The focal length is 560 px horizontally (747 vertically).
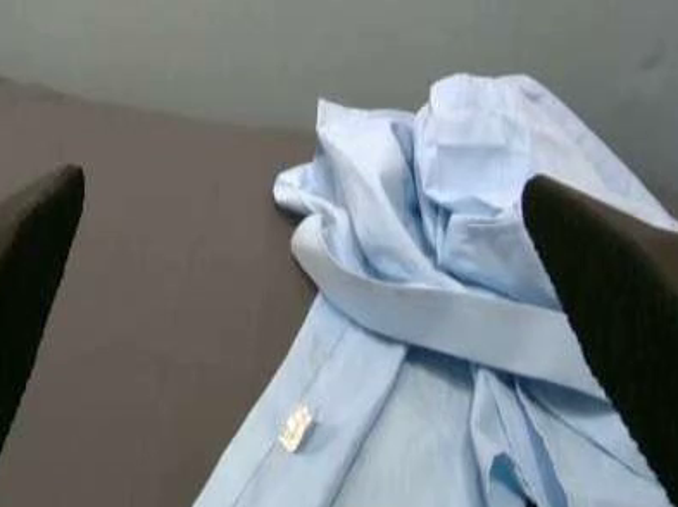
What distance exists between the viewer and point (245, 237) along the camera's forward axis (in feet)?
1.714

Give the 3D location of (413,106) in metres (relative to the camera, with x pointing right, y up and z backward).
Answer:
(0.098, 0.152, -0.784)

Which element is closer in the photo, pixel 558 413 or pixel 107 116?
pixel 558 413

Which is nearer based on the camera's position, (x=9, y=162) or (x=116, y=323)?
(x=116, y=323)

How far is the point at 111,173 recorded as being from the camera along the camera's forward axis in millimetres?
560

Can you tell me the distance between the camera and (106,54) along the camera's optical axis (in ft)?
2.396

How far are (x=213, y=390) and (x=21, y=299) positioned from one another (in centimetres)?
30.7

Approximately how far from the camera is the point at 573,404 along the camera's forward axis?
434 millimetres

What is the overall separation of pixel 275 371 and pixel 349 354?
0.059m

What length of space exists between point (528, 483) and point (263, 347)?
18.9cm

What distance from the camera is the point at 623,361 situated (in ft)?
0.354

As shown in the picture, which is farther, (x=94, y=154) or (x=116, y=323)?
(x=94, y=154)

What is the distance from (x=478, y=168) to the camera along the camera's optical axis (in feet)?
1.632

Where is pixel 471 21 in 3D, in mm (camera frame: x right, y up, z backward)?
(171, 229, -753)

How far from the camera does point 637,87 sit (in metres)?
0.802

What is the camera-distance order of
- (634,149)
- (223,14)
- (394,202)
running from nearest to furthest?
(394,202)
(223,14)
(634,149)

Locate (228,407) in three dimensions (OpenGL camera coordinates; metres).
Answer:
(-0.076, -0.079, -0.384)

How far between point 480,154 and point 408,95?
0.296 meters

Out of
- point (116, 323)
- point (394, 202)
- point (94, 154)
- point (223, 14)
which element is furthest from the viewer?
point (223, 14)

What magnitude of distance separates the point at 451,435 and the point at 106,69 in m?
0.589

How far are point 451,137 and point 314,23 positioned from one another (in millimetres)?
307

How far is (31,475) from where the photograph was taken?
0.319 metres

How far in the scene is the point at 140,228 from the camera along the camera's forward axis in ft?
1.649
